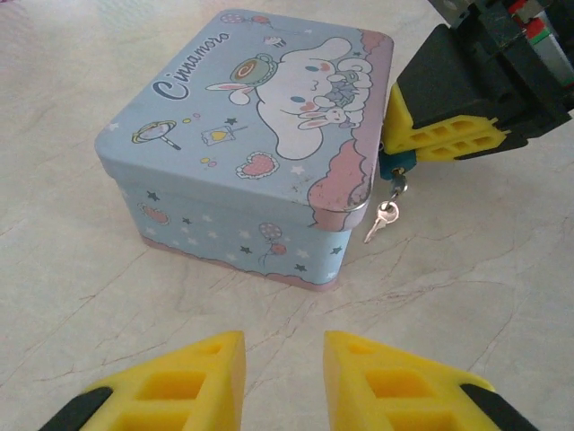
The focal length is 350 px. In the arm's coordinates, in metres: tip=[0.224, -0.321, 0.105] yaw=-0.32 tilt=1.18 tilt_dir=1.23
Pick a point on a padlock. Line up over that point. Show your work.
Padlock: at (395, 163)
Going straight down, the gripper lands at: (272, 423)
Offset right in the picture ≈ 0.070 m
Offset up in the picture ≈ 0.129 m
Picture right, in the arm's axes = (cos(yaw), sin(yaw)) = (cos(-0.32), sin(-0.32)) = (0.949, -0.315)
Picture up, in the arm's axes = (-sin(yaw), cos(yaw)) = (0.315, 0.949)
Move = offset right × picture right + offset up × picture up = 0.070 × (0.949, -0.315) + 0.129 × (0.315, 0.949) = (0.107, 0.100) m
Goal = tip + move = (0.224, -0.321) + (0.107, 0.100) = (0.331, -0.221) m
Length of the move = √(0.107² + 0.100²) = 0.146 m
Already lined up (within 0.02 m)? 0.146 ≥ 0.02, so no
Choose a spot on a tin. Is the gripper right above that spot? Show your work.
Tin: at (261, 135)
Going straight down, the gripper lands at: (272, 423)
Offset right in the picture ≈ -0.010 m
Offset up in the picture ≈ 0.106 m
Picture right, in the arm's axes = (cos(yaw), sin(yaw)) = (cos(-0.32), sin(-0.32)) = (0.949, -0.315)
Picture up, in the arm's axes = (-sin(yaw), cos(yaw)) = (0.315, 0.949)
Move = offset right × picture right + offset up × picture up = -0.010 × (0.949, -0.315) + 0.106 × (0.315, 0.949) = (0.024, 0.104) m
Goal = tip + move = (0.224, -0.321) + (0.024, 0.104) = (0.248, -0.217) m
Length of the move = √(0.024² + 0.104²) = 0.107 m
Lined up (within 0.02 m)? 0.107 ≥ 0.02, so no
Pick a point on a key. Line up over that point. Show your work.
Key: at (385, 218)
Going straight down, the gripper lands at: (272, 423)
Offset right in the picture ≈ 0.072 m
Offset up in the picture ≈ 0.119 m
Picture right, in the arm's axes = (cos(yaw), sin(yaw)) = (cos(-0.32), sin(-0.32)) = (0.949, -0.315)
Picture up, in the arm's axes = (-sin(yaw), cos(yaw)) = (0.315, 0.949)
Move = offset right × picture right + offset up × picture up = 0.072 × (0.949, -0.315) + 0.119 × (0.315, 0.949) = (0.106, 0.090) m
Goal = tip + move = (0.224, -0.321) + (0.106, 0.090) = (0.330, -0.231) m
Length of the move = √(0.106² + 0.090²) = 0.139 m
Already lined up (within 0.02 m)? 0.139 ≥ 0.02, so no
